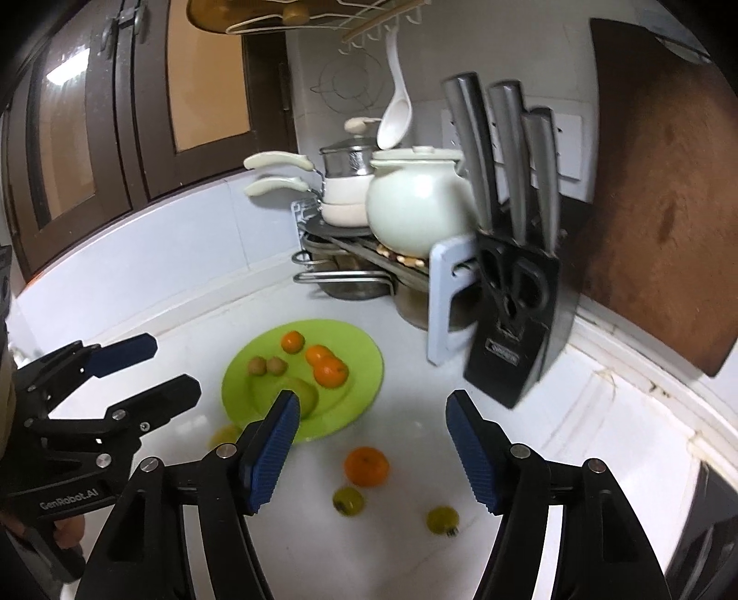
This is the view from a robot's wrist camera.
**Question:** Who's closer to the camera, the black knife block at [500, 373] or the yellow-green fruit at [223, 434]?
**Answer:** The yellow-green fruit.

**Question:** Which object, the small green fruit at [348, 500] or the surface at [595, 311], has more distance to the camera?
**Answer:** The surface at [595, 311].

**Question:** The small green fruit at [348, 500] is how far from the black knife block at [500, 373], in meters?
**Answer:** About 0.211 m.

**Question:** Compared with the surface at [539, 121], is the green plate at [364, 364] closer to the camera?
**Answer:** Nope.

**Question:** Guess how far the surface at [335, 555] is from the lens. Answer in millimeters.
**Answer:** About 187 mm.

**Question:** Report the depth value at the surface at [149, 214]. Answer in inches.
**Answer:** About 15.6 in.

